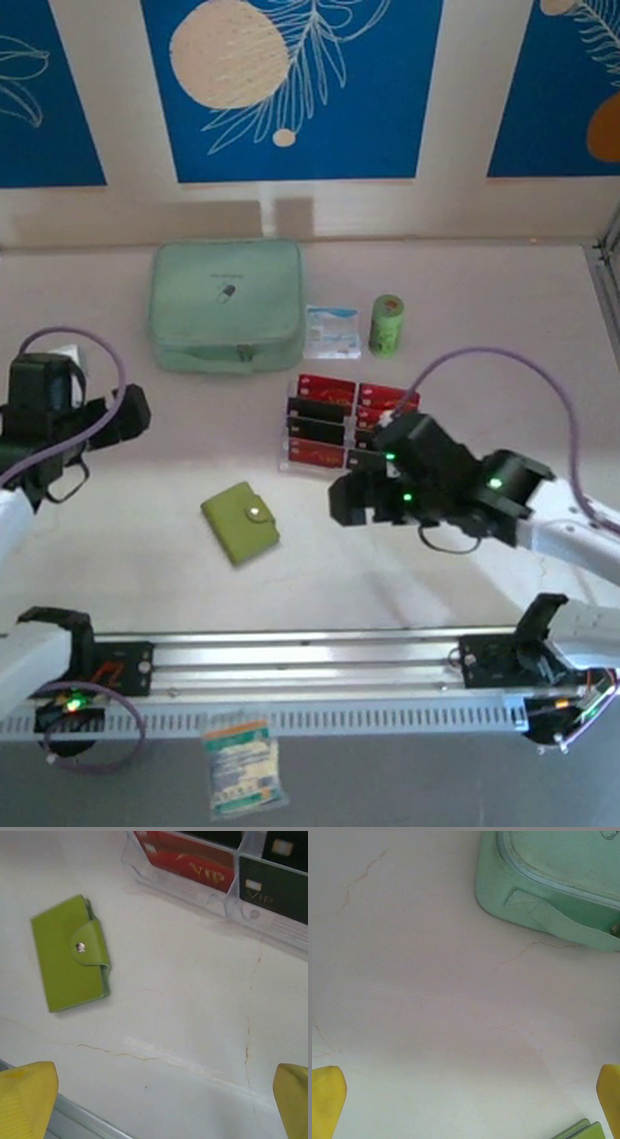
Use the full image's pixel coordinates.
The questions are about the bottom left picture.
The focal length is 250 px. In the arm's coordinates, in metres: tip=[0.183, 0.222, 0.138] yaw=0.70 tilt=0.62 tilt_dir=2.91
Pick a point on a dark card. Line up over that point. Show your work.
Dark card: pixel (305, 895)
Where the gripper would land: (224, 1028)
Error right in the picture ≈ 0.055 m
Error up in the picture ≈ 0.091 m
Picture right, in the arm's axes = (cos(yaw), sin(yaw)) = (cos(0.70), sin(0.70)) = (0.765, 0.644)
Picture up, in the arm's axes = (-sin(yaw), cos(yaw)) = (-0.644, 0.765)
Move = error right * picture right + error up * picture up = 0.055 * (0.765, 0.644) + 0.091 * (-0.644, 0.765) = (-0.017, 0.105) m
Goal = tip + move = (0.183, 0.222) + (-0.017, 0.105) = (0.166, 0.327) m
Length of the move = sqrt((-0.017)^2 + 0.105^2) = 0.106 m
Lined up before moving (within 0.02 m)? 0.106 >= 0.02, so no
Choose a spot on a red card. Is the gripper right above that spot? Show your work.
Red card: pixel (187, 853)
Where the gripper would land: (224, 1028)
Error right in the picture ≈ -0.020 m
Error up in the picture ≈ 0.132 m
Picture right, in the arm's axes = (cos(yaw), sin(yaw)) = (cos(0.70), sin(0.70)) = (0.765, 0.644)
Picture up, in the arm's axes = (-sin(yaw), cos(yaw)) = (-0.644, 0.765)
Move = error right * picture right + error up * picture up = -0.020 * (0.765, 0.644) + 0.132 * (-0.644, 0.765) = (-0.100, 0.088) m
Goal = tip + move = (0.183, 0.222) + (-0.100, 0.088) = (0.083, 0.310) m
Length of the move = sqrt((-0.100)^2 + 0.088^2) = 0.133 m
Lined up (within 0.02 m)? 0.133 >= 0.02, so no
